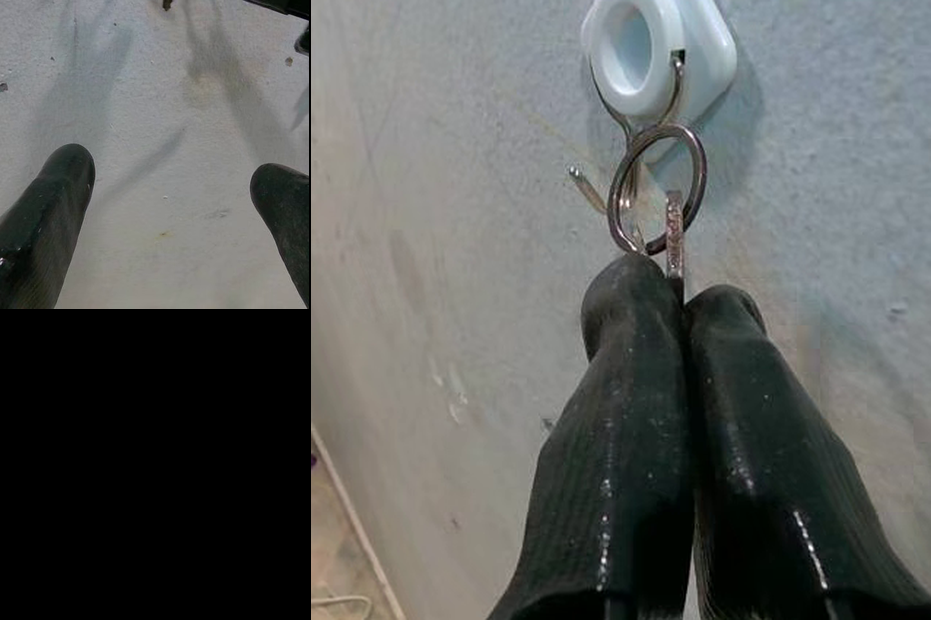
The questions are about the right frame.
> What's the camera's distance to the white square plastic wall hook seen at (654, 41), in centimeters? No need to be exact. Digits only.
13
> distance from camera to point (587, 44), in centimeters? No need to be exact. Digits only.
15
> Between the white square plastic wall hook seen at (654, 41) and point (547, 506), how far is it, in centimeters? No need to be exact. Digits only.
11
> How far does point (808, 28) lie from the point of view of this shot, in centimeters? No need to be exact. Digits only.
11
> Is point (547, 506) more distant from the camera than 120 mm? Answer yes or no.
No
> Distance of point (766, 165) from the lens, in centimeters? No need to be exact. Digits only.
13
